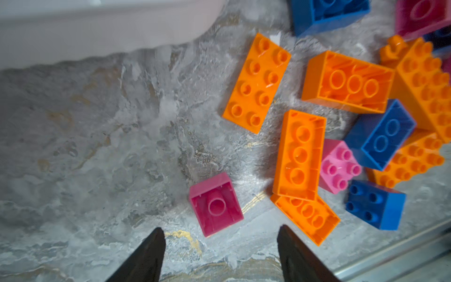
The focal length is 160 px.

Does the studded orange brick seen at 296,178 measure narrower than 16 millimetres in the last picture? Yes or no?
No
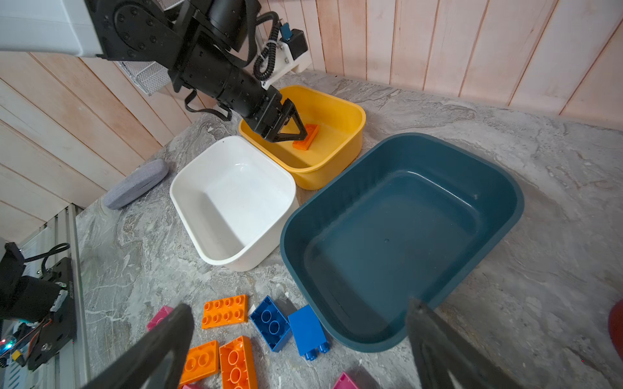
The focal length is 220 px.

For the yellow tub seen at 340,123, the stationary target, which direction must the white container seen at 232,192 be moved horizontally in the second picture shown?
Right
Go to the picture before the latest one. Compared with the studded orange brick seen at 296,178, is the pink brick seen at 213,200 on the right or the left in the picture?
Left
